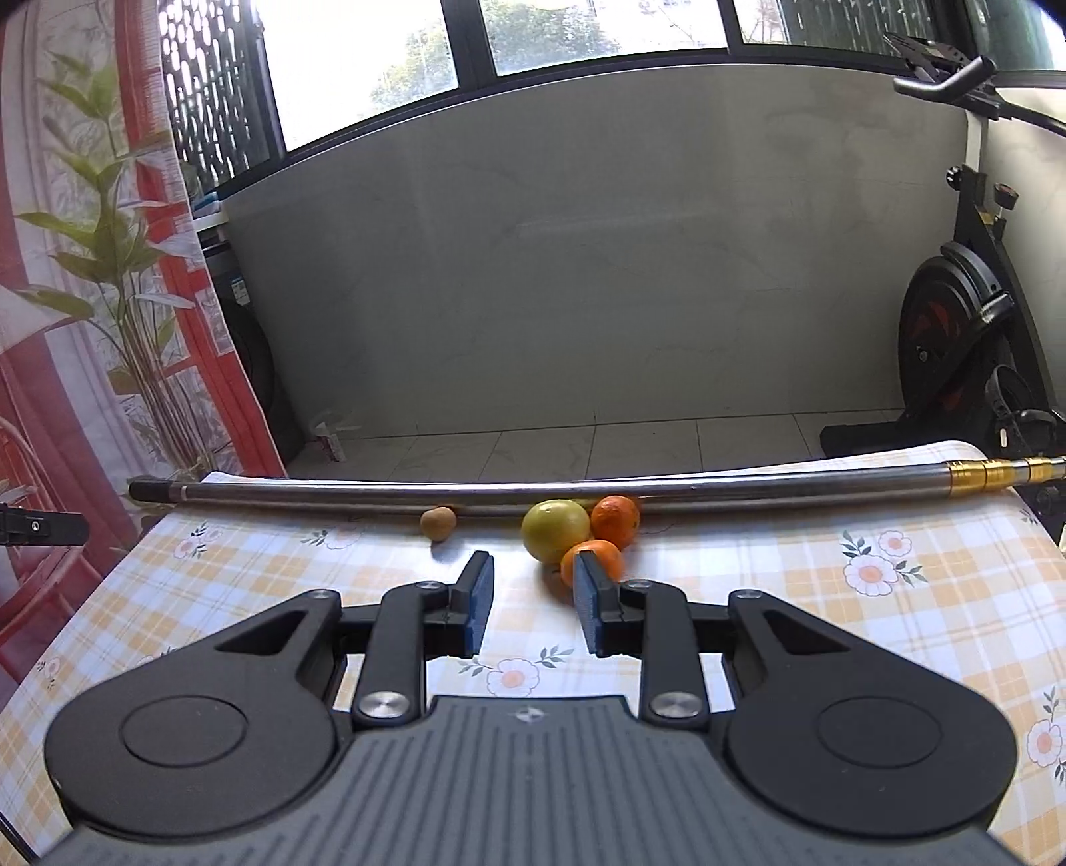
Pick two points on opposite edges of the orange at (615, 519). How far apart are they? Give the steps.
Actual span ≈ 3.3 cm
Opposite edges: (594, 509), (637, 530)
Span in pixels = sqrt((637 - 594)^2 + (530 - 509)^2) = 48 px
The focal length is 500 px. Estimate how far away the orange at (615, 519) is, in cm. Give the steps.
Depth = focal length * actual span / span in pixels = 500 * 3.3 / 48 = 34.4 cm
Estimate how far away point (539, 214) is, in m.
1.188
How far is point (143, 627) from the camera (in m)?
0.338
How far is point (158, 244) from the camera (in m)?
0.707
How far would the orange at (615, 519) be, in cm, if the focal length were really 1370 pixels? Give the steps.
Depth = focal length * actual span / span in pixels = 1370 * 3.3 / 48 = 94.2 cm
